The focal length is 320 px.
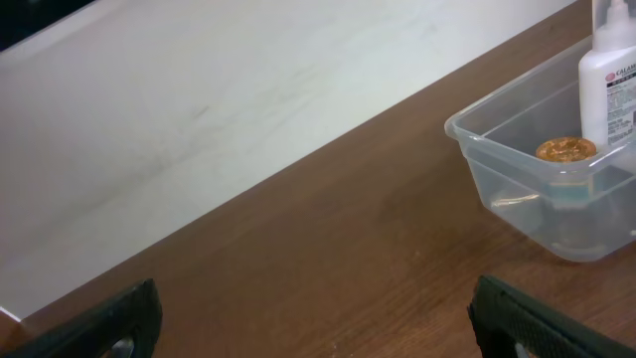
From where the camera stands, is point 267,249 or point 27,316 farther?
point 27,316

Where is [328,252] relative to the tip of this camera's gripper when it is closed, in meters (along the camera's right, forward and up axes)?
(0.012, 0.285, -0.051)

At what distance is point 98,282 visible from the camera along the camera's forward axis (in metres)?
0.60

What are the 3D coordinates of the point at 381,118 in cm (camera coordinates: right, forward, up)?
(12.0, 62.3, 11.8)

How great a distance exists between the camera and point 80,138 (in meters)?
0.54

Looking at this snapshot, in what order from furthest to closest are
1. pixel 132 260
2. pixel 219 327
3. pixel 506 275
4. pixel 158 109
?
pixel 132 260 → pixel 158 109 → pixel 219 327 → pixel 506 275

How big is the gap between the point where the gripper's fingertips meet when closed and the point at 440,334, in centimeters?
19.5

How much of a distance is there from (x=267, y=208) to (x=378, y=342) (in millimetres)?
318

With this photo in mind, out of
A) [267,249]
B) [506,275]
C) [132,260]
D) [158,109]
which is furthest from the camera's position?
[132,260]

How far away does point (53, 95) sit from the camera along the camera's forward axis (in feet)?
1.67

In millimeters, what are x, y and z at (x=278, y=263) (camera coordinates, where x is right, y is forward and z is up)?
(-50, 405, -104)

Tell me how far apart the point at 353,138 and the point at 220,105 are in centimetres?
24.7

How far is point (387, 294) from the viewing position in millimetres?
296

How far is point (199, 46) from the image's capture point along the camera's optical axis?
52.8 cm

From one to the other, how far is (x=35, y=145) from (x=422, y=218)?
0.61 metres

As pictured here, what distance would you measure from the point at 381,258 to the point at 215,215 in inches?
14.97

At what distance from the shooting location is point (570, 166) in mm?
190

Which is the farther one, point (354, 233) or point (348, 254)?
point (354, 233)

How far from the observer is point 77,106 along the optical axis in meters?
0.52

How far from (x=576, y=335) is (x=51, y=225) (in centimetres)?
74.5

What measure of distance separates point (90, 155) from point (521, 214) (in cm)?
63.3

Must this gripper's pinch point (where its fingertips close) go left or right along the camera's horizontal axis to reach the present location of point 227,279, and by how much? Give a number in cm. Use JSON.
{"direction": "left", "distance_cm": 12.1}

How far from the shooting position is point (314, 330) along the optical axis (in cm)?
29.9

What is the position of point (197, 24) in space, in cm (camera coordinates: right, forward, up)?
(-19.6, 51.6, 25.0)

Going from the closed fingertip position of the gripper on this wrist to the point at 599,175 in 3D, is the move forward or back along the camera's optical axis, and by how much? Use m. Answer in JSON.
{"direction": "forward", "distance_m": 0.096}

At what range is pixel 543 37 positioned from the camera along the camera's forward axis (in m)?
0.59

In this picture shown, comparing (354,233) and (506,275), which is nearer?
(506,275)
